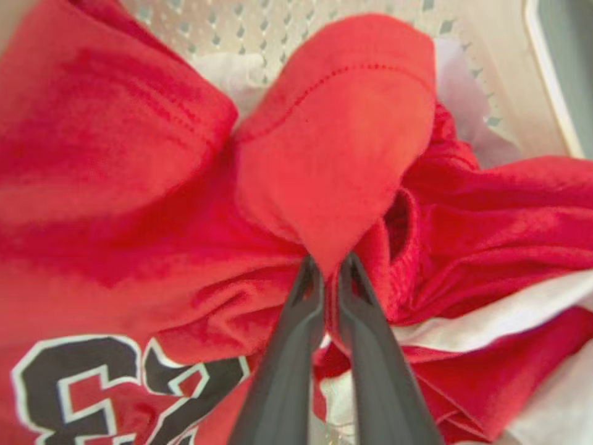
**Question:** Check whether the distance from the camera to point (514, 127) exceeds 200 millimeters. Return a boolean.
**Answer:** False

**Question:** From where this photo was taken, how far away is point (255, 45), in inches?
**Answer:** Looks like 6.9 inches.

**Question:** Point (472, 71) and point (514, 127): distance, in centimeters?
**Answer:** Somewhere around 3.4 centimeters.

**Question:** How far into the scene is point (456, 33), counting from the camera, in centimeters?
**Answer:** Estimated at 13.3 centimeters.

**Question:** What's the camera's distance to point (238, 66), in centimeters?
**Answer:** It's about 17.7 centimeters away.

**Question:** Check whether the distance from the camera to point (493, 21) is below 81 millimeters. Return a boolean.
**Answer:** False

